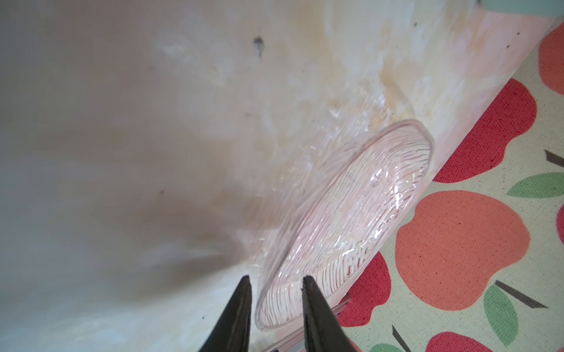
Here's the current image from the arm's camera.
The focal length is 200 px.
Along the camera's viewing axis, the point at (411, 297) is 0.342 metres out.
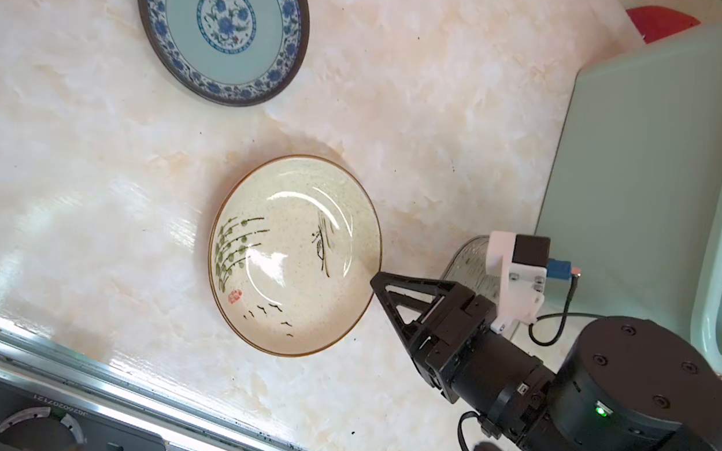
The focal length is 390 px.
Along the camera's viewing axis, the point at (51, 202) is 0.266 metres out.
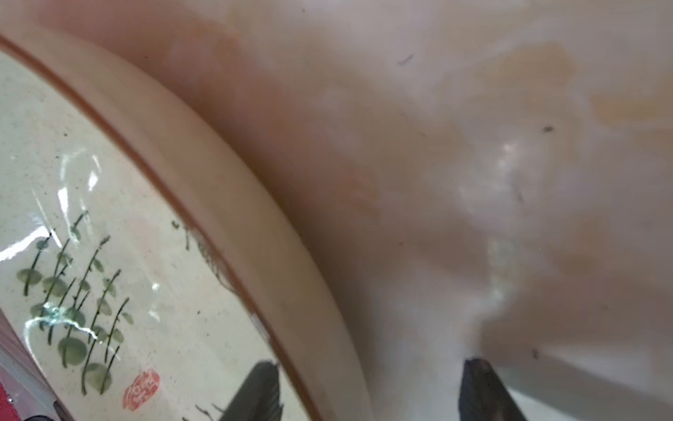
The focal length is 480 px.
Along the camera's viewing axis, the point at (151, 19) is 0.112 metres out.
